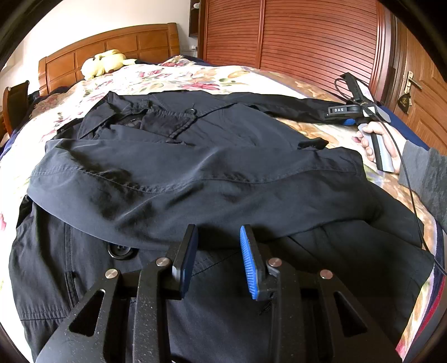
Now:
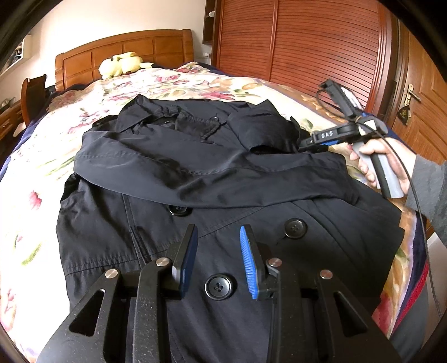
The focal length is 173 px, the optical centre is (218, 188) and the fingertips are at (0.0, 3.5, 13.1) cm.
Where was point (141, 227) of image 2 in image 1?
[77, 273]
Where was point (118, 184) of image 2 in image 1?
[57, 210]
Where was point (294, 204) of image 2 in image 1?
[293, 240]
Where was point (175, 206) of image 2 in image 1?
[115, 244]
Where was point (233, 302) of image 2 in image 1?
out of view
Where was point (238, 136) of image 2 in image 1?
[218, 131]
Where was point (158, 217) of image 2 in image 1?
[95, 259]
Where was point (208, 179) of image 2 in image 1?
[161, 201]
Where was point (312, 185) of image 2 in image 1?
[321, 204]
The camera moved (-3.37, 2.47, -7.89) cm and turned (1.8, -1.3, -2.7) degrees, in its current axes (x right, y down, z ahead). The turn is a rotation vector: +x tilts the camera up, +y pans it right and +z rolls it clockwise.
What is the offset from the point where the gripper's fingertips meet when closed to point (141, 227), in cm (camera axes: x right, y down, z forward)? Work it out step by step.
Same point in image 1: (77, 273)
Lens distortion: too large to triangulate
Depth: about 17.0 cm
Right of the camera: about -8.4 cm
Down from the camera: about 4.3 cm
From the fingertips = (right, down, depth) - fingertips = (-8.4, 4.3, 17.0) - (0.0, 3.5, 13.1) = (-8.4, 0.8, 3.9) cm
Between the fingers? no
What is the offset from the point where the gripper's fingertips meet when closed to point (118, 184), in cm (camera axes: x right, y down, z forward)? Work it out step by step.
Same point in image 1: (57, 210)
Lens distortion: too large to triangulate
Depth: about 20.3 cm
Right of the camera: about -13.5 cm
Down from the camera: about -0.6 cm
From the fingertips = (right, down, depth) - fingertips = (-13.5, -0.6, 20.3) - (0.0, 3.5, 13.1) = (-13.5, -4.1, 7.2) cm
Between the fingers? no
